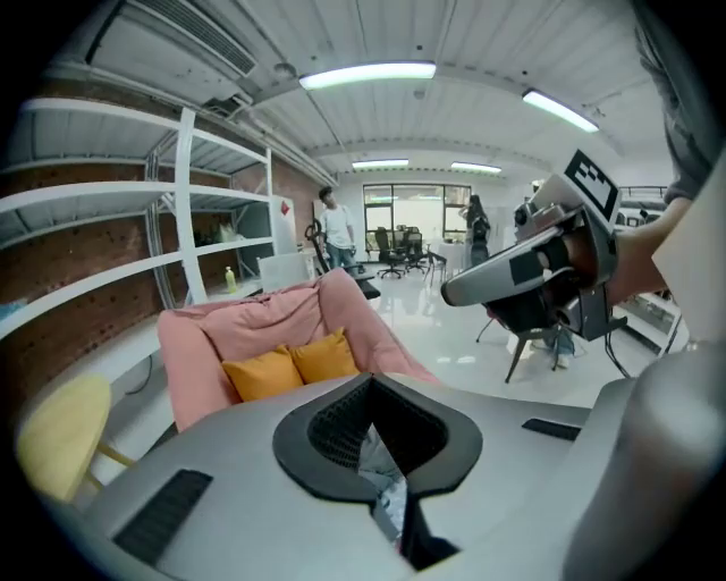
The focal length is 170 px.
Q: Please tell me the depth of the surface at (488, 277) as seen from the camera.
A: The surface at (488, 277) is at a depth of 0.116 m.
Q: How far away from the viewer does the surface at (322, 372) sit?
A: Looking through the camera, the surface at (322, 372) is about 0.438 m away.
Q: The surface at (328, 254) is how far from the camera?
A: The surface at (328, 254) sits 2.420 m from the camera.
Q: Looking at this photo, what's the depth of the surface at (289, 193)?
A: The depth at the surface at (289, 193) is 3.001 m.
Q: what is distance of the surface at (353, 311) to the camera
A: The distance between the lens and the surface at (353, 311) is 0.589 m.
Q: Range to the surface at (497, 277)?
A: The surface at (497, 277) has a depth from the camera of 0.113 m.
Q: The surface at (289, 193) and the surface at (353, 140): distance?
A: In the real scene, the surface at (289, 193) and the surface at (353, 140) are separated by 1.697 m, point to point.
Q: how far away is the surface at (353, 140) from the camera in this shot
A: Measured from the camera, the surface at (353, 140) is 2.822 m away.
